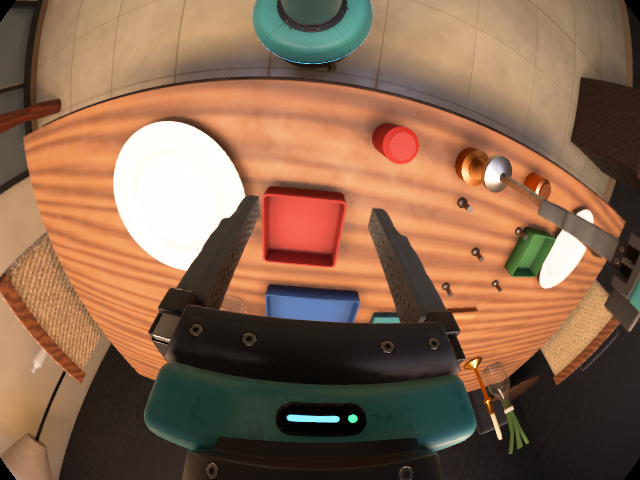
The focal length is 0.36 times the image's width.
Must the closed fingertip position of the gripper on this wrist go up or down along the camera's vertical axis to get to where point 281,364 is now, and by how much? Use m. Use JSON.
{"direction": "down", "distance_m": 0.050}

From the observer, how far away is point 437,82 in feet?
2.709

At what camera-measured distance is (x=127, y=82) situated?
738 millimetres

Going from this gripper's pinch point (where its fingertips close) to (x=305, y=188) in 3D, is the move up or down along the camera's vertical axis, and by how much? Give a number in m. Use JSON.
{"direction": "up", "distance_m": 0.051}

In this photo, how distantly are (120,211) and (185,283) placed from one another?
38.6 centimetres

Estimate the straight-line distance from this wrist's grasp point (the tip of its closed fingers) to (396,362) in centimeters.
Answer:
12.8

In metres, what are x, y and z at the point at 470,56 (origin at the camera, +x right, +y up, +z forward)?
(0.743, 0.906, 0.724)

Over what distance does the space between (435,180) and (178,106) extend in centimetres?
38.7

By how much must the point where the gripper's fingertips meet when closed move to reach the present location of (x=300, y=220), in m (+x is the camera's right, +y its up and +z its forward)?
(-0.025, 0.008, 0.176)

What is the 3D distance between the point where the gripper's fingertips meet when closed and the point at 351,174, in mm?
165

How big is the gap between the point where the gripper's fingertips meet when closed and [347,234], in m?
0.200

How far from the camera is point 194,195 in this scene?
12.37 inches

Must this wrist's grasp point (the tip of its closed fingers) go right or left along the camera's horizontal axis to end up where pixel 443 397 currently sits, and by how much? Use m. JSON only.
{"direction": "right", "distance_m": 0.034}

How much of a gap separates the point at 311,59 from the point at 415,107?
468 millimetres

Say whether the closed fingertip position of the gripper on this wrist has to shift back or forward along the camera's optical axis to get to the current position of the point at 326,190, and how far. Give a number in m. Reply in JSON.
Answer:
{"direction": "forward", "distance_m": 0.155}

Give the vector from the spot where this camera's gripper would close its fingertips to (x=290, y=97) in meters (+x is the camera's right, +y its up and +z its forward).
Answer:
(-0.033, 0.157, 0.085)

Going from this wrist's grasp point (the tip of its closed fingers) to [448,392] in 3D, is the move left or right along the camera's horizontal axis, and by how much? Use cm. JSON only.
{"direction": "right", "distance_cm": 3.6}

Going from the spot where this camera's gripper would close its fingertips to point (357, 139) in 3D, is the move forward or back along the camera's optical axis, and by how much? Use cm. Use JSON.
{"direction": "forward", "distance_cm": 11.6}

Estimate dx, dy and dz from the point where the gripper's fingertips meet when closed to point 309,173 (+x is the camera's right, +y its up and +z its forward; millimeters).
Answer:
(-11, 70, 141)

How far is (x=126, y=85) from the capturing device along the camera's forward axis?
746mm
